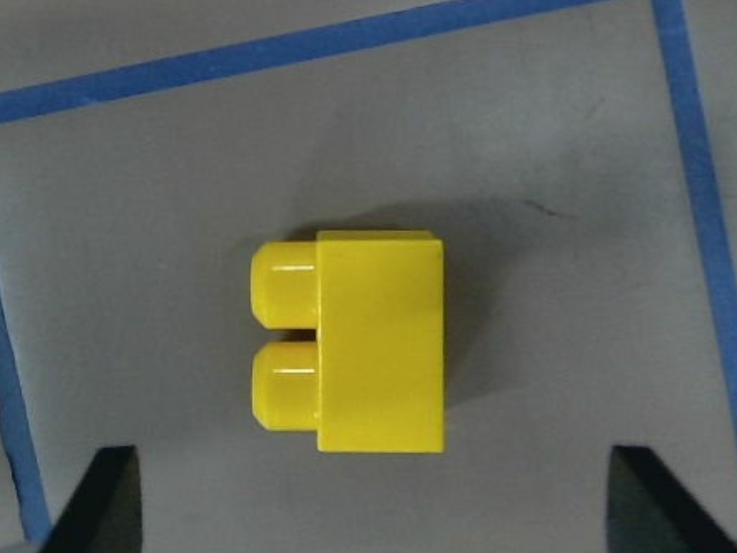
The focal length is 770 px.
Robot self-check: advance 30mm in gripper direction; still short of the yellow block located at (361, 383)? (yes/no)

yes

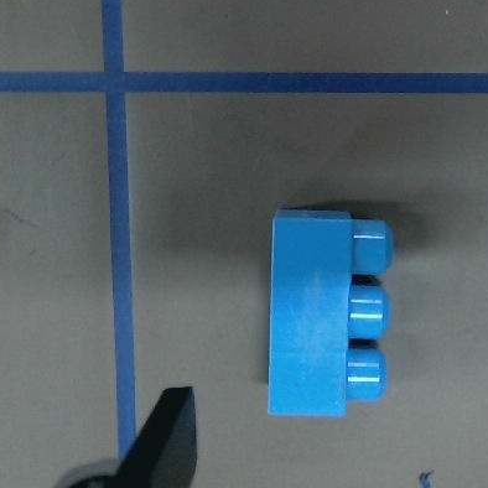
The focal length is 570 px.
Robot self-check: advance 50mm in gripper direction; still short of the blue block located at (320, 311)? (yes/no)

yes

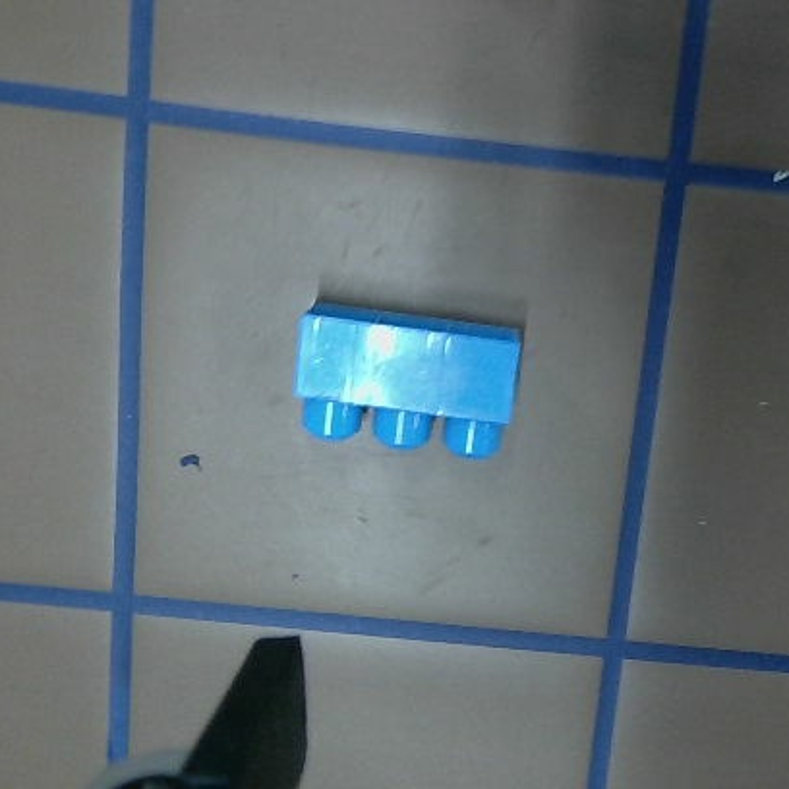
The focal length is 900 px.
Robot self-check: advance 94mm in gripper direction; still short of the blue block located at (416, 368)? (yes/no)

yes

